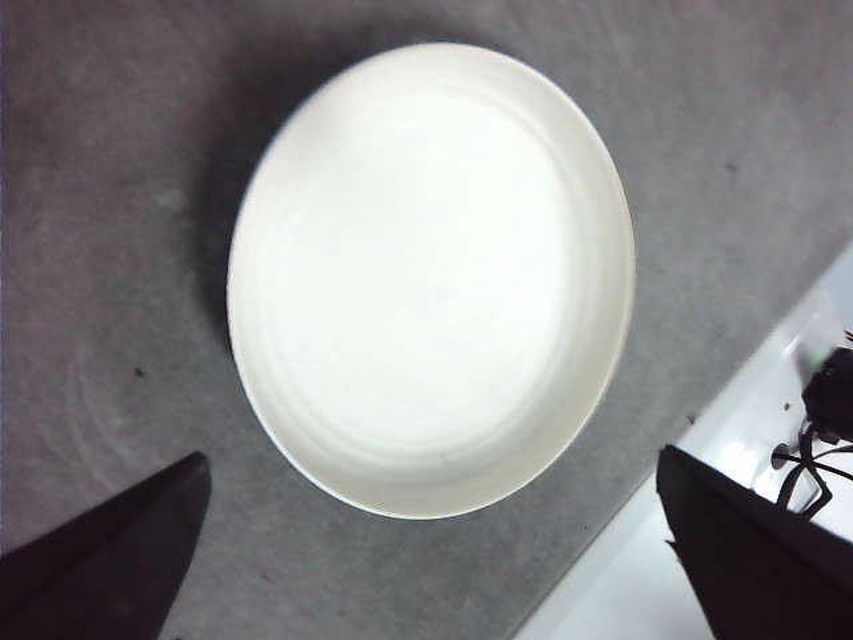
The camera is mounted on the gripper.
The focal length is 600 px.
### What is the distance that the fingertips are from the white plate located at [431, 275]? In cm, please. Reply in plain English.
The white plate located at [431, 275] is located 17.4 cm from the end effector's fingertips.

